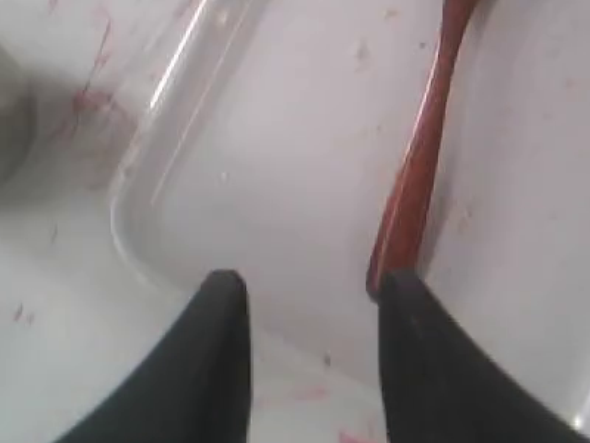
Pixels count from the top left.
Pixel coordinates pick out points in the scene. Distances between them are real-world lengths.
The segment joining pixel (198, 189) and pixel (323, 369) has a length of 3.3 in.
From pixel (46, 377) to pixel (117, 296) it is 1.6 in.
A straight line from pixel (98, 139) to pixel (341, 112) would be 3.9 in long.
The range from the camera to pixel (366, 219) is 10.9 in.
Pixel (117, 296) sits 11.4 in from the camera.
